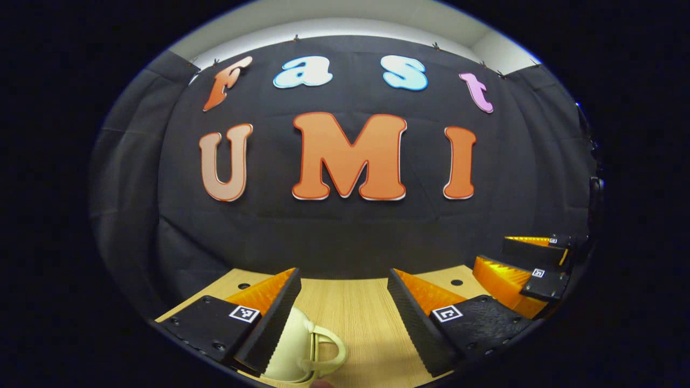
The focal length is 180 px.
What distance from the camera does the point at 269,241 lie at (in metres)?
0.606

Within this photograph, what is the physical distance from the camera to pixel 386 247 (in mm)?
616

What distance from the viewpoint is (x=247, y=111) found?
1.617 feet

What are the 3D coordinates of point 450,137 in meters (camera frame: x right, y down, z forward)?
(0.391, -0.253, 0.512)

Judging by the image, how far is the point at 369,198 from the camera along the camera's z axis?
0.562 metres

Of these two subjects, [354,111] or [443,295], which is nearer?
[443,295]

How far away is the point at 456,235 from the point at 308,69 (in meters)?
0.962

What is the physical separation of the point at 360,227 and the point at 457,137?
0.537 metres

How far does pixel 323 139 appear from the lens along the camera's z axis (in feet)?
1.695

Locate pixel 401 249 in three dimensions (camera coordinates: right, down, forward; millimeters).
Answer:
(218, 223, 606)

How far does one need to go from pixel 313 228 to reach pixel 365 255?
229 mm

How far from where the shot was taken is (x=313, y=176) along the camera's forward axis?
0.540 m

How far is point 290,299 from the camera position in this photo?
10.9cm

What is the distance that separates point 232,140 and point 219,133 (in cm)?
8.6

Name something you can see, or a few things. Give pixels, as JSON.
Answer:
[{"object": "wooden table", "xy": [358, 318]}, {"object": "small cream suitcase", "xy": [289, 353]}]

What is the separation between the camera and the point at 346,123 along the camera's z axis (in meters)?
0.511
